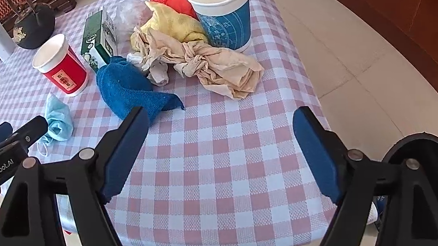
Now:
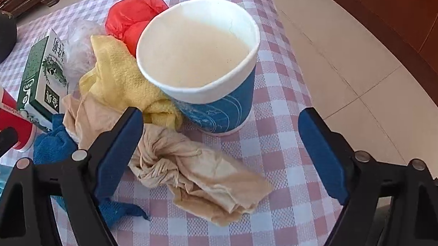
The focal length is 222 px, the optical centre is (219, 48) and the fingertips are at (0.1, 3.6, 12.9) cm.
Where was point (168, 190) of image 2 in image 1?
[199, 85]
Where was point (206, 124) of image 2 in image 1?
[223, 38]
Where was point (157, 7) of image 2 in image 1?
out of view
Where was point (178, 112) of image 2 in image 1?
[206, 37]
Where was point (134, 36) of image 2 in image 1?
[173, 1]
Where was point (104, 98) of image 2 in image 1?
[160, 30]
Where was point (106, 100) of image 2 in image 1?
[161, 31]
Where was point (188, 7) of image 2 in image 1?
out of view
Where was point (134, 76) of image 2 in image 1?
[178, 18]
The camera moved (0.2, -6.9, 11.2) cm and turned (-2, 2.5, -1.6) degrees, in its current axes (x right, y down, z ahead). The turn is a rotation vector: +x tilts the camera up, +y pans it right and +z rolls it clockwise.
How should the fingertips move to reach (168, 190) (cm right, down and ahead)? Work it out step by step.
Same point in image 1: (199, 85)
Lens distortion: too large to triangulate
Depth ≈ 13.7 cm
Right of the camera ≈ -3.8 cm
Down from the camera ≈ 10.5 cm
From the fingertips = (right, down, depth) - fingertips = (-3.8, 10.5, 13.7) - (0.1, 3.6, 12.9) = (-3.9, 6.9, 0.8) cm
Between the fingers? no
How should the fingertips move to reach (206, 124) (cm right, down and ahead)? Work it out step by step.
Same point in image 1: (223, 38)
Lens distortion: small
Corrected for the turn = (223, 38) rotated by (2, -2.5, 1.6) degrees = (214, 30)
Disparity in y = 30 - 124 = -94 px
Pixels from centre = 30 - 48 = -18 px
Depth = (focal length * move down - pixels from centre * move ahead) / disparity = (222 * (-6.9) - (-18) * 11.2) / (-94) = (-1531.8 - (-201.6)) / (-94) = -1330.2 / (-94) = 14.2 cm
Right of the camera ≈ -0.9 cm
Down from the camera ≈ 5.0 cm
From the fingertips = (right, down, depth) - fingertips = (-0.9, 5.0, 14.2) - (0.1, 3.6, 12.9) = (-1.0, 1.4, 1.3) cm
Between the fingers? maybe
